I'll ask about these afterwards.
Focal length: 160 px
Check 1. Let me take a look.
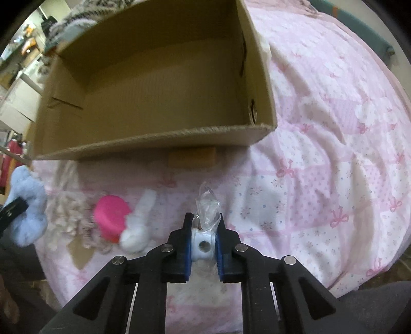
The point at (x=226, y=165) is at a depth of 6.2 inches.
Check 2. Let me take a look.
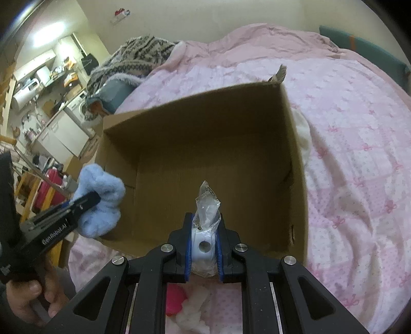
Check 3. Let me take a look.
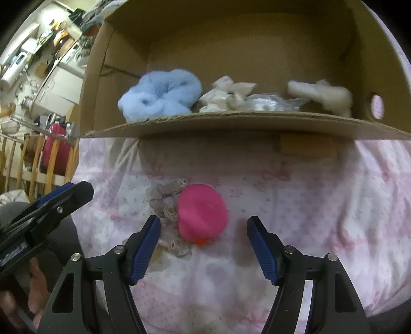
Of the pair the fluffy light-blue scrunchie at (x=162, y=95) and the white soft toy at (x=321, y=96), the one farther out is the fluffy light-blue scrunchie.
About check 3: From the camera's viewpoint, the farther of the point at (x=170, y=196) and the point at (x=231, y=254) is the point at (x=170, y=196).
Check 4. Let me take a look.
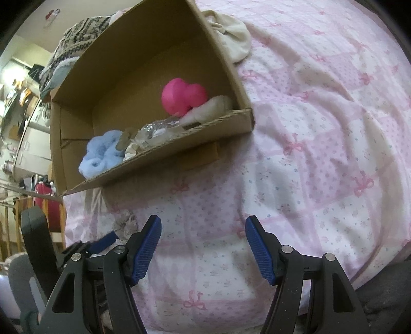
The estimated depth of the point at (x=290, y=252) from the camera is 2.7 inches.
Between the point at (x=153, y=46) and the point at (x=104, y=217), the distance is 11.4 inches.
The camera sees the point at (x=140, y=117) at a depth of 8.3 inches.
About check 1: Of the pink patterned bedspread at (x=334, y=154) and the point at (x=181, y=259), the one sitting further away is the pink patterned bedspread at (x=334, y=154).
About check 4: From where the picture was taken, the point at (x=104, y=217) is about 9.0 inches away.
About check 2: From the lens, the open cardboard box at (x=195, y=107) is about 7.3 inches away.
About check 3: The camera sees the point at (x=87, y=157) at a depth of 10.0 inches.
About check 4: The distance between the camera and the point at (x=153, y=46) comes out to 6.6 inches.
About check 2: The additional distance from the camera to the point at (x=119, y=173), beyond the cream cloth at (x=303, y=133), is 1.4 inches.
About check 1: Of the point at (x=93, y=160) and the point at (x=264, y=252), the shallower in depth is the point at (x=264, y=252).
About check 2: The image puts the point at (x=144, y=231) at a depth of 10.4 inches.
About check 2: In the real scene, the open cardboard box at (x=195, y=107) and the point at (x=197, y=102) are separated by 0.4 inches, point to point.
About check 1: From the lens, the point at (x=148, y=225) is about 6.1 inches away.
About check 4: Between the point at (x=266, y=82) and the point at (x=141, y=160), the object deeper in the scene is the point at (x=266, y=82).
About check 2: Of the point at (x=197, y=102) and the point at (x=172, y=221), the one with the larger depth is the point at (x=172, y=221).
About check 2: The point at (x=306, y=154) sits 9.0 inches from the camera.
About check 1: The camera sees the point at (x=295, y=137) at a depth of 6.0 inches.
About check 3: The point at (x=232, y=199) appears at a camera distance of 5.5 inches.
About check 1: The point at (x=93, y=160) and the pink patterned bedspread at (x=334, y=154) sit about 12.7 inches from each other.
